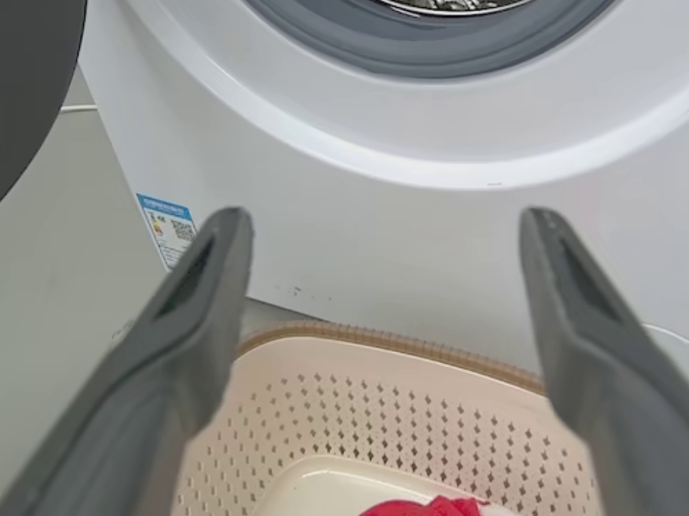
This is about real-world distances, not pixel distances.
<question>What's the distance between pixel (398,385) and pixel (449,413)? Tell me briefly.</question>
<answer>From pixel (398,385) to pixel (449,413) it is 4.3 centimetres.</answer>
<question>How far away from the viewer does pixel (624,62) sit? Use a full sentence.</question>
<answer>From where the picture was taken, pixel (624,62) is about 38.9 centimetres away.</answer>
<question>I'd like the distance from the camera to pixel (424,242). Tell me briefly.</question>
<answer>The picture puts pixel (424,242) at a depth of 54.6 centimetres.</answer>
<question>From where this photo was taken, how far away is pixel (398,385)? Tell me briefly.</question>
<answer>Pixel (398,385) is at a depth of 53.3 centimetres.</answer>
